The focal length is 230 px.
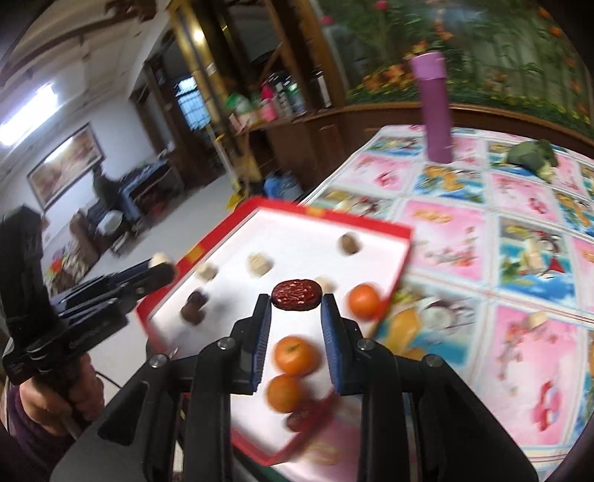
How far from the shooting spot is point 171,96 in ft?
8.581

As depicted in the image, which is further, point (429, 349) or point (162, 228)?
point (162, 228)

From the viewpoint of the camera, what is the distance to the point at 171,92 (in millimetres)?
2592

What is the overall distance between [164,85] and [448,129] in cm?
385.4

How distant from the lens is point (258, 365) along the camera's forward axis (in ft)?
0.247

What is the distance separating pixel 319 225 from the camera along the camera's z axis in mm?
311

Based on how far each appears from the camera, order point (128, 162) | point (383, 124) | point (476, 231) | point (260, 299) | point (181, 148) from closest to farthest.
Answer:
1. point (260, 299)
2. point (476, 231)
3. point (383, 124)
4. point (181, 148)
5. point (128, 162)

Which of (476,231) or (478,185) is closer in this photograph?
(476,231)

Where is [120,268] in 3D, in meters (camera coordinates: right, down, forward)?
(-2.269, 0.316, 2.338)

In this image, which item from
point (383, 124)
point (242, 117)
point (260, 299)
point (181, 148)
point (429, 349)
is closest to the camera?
point (260, 299)

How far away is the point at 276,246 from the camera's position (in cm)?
30.5

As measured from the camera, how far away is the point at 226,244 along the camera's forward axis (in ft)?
1.120

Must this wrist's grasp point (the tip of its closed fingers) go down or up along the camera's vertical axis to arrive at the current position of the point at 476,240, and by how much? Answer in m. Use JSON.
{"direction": "up", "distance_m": 0.041}

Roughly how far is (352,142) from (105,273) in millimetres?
3445

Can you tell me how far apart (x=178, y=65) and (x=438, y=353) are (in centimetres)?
559.3

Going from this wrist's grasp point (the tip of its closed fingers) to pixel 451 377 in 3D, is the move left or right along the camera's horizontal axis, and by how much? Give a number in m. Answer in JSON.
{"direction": "right", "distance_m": 0.052}

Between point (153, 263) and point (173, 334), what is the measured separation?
0.366 feet

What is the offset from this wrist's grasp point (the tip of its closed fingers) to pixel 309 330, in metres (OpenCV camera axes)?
(0.013, 0.043, 0.071)

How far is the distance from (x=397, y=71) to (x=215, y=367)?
144.4cm

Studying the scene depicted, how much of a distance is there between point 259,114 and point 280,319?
1919 mm

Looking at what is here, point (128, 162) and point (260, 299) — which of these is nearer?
point (260, 299)

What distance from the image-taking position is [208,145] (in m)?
3.445

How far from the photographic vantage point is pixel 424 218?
0.271 meters

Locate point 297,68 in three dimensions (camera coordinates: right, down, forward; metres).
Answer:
(0.021, -1.197, 1.214)

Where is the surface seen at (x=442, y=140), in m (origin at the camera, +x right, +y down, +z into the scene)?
(0.283, -0.200, 0.337)

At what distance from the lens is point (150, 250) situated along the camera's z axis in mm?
2391

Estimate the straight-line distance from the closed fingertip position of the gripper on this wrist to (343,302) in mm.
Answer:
98
